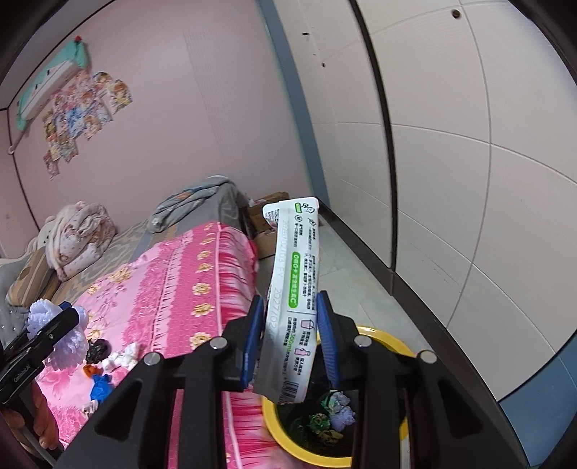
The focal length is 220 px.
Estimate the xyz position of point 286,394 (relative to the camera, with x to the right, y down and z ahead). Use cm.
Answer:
(-0.1, 7.8, 9.8)

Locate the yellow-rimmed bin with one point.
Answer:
(382, 339)

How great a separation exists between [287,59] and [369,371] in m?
1.605

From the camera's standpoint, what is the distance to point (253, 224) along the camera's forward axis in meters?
1.610

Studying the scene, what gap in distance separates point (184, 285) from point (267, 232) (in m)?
1.080

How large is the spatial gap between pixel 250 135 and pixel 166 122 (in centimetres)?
69.0

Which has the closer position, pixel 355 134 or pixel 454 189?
pixel 454 189

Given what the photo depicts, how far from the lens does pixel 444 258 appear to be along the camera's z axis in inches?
21.85

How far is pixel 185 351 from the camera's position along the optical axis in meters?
0.385

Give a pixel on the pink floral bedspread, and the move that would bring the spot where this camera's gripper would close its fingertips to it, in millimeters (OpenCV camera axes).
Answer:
(173, 289), offset (-339, 91, 450)

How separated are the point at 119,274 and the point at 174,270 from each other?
15.77 inches

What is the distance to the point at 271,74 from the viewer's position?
1.318 meters

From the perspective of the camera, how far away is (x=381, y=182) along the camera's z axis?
781 mm

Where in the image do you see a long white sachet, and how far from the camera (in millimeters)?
[294, 289], 116 millimeters

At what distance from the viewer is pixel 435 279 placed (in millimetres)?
629

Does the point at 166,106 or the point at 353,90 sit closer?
the point at 353,90

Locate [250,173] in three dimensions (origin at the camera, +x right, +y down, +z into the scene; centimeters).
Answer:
(-31.0, -57.8, 169.9)

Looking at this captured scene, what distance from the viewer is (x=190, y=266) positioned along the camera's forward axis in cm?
65.5

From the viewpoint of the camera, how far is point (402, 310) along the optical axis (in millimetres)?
961

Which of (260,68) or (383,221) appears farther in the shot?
(260,68)
